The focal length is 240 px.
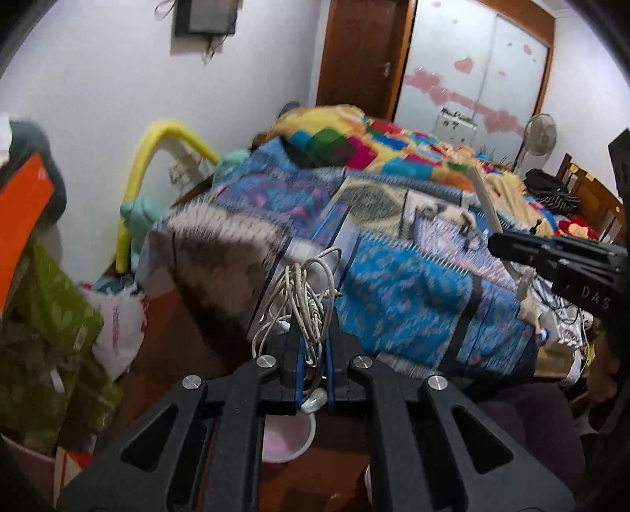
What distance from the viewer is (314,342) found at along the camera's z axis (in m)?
0.105

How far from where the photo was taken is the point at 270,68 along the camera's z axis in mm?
1505

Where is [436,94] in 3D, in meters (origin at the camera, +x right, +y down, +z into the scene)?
(1.128, -1.493, 1.696)

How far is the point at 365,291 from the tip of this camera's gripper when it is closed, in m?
0.279

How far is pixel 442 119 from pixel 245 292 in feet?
6.702

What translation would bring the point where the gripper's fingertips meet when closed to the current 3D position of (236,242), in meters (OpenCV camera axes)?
(-0.127, -0.054, 0.244)

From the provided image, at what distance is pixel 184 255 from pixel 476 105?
8.506ft

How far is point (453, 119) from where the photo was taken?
1.533 meters

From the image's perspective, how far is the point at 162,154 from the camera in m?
0.902

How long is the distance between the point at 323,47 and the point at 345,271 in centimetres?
301.4

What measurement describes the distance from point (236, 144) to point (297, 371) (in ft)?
5.782

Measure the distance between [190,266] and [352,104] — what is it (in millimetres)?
2903

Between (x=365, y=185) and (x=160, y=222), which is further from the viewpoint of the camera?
(x=365, y=185)

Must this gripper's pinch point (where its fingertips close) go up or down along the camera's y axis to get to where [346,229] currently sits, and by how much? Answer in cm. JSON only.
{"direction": "up", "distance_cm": 8.4}

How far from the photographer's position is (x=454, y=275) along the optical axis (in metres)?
0.418

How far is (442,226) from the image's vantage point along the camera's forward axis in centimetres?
52.9

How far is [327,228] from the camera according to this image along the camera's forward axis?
18.64 inches

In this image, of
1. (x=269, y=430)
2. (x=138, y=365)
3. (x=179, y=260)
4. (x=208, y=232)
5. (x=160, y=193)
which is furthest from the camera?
(x=160, y=193)

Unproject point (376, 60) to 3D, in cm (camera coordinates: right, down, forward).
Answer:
(70.1, -224.6, 206.9)

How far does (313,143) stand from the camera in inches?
31.20

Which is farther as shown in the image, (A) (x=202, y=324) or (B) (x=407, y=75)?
(B) (x=407, y=75)

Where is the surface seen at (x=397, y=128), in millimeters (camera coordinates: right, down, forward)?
(425, -655, 1092)

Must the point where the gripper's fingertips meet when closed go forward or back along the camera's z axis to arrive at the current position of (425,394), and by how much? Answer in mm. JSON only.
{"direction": "back", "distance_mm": 67}

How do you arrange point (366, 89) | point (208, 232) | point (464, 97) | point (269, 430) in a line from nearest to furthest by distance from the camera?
point (208, 232), point (269, 430), point (464, 97), point (366, 89)

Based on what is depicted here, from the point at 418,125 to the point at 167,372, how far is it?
8.450 feet

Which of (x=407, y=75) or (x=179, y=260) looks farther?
(x=407, y=75)

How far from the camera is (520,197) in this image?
0.727 metres
